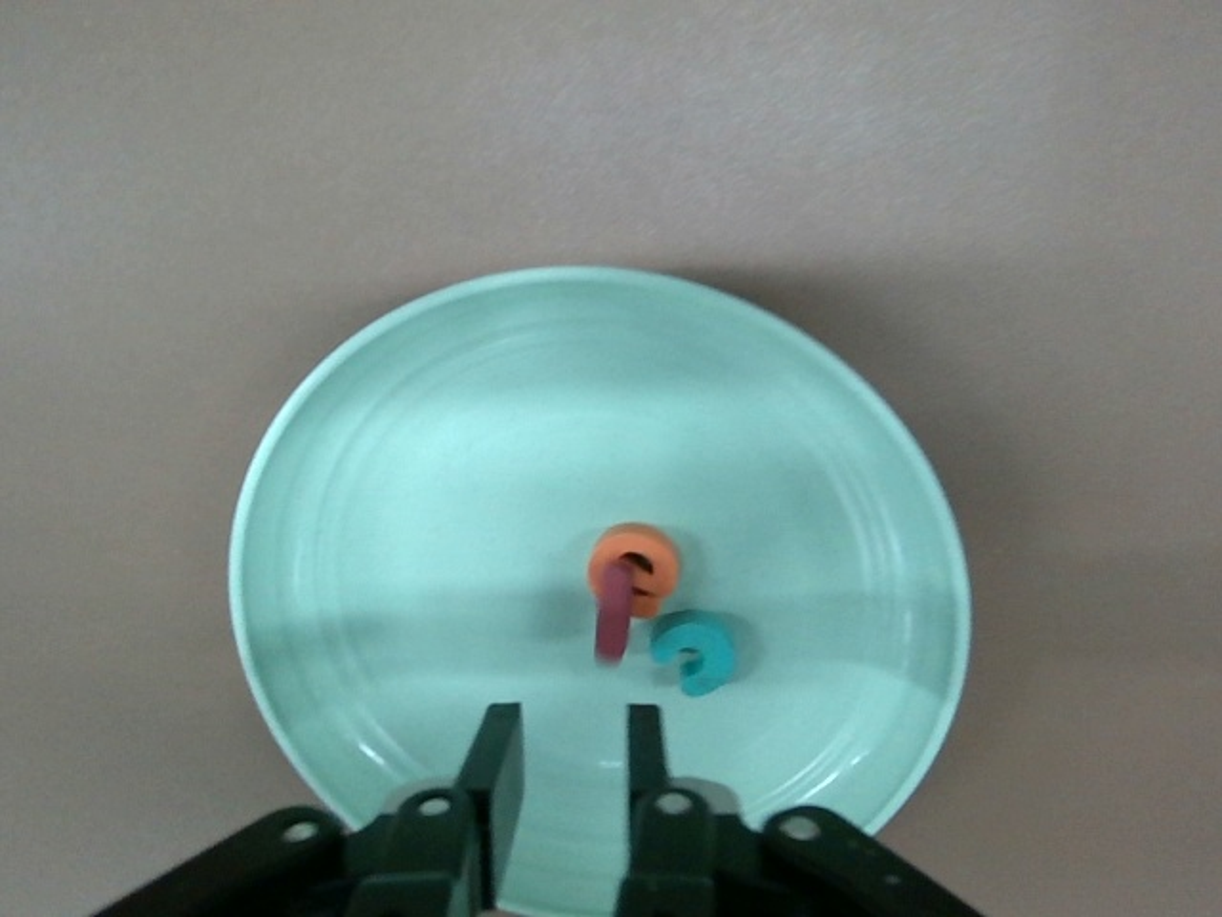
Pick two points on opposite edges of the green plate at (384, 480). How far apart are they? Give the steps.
Actual span ≈ 19.2 cm
Edge pixels: (251, 687), (935, 474)
Apparent span = √((935 - 251)² + (687 - 474)²) = 716 px
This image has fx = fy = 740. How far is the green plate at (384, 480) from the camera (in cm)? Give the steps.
Distance from the camera = focal length · actual span / apparent span = 740 · 19.2 / 716 = 19.8 cm
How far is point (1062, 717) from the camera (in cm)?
22.1
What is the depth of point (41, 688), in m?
0.249
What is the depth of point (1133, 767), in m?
0.224
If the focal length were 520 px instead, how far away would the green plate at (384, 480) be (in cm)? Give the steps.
Distance from the camera = focal length · actual span / apparent span = 520 · 19.2 / 716 = 13.9 cm
